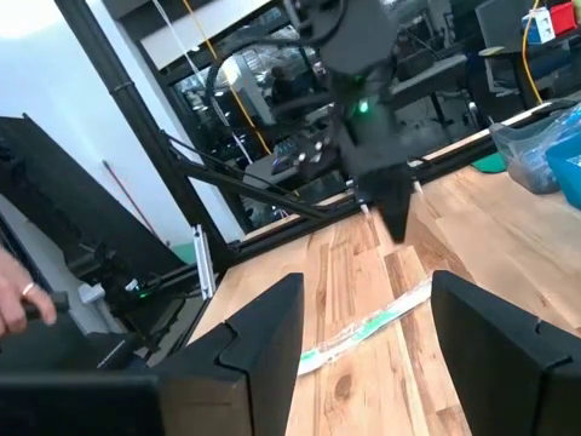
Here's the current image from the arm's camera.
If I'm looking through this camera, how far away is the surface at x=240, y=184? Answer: roughly 766 mm
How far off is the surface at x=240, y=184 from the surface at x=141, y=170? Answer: roughly 3303 mm
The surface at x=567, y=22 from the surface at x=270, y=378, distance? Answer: roughly 2625 mm
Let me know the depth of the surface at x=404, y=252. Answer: roughly 521 mm
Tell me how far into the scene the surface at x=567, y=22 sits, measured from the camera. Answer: roughly 1939 mm
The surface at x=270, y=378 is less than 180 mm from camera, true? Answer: yes
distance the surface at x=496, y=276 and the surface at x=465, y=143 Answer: roughly 503 mm
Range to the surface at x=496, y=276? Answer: roughly 378 mm
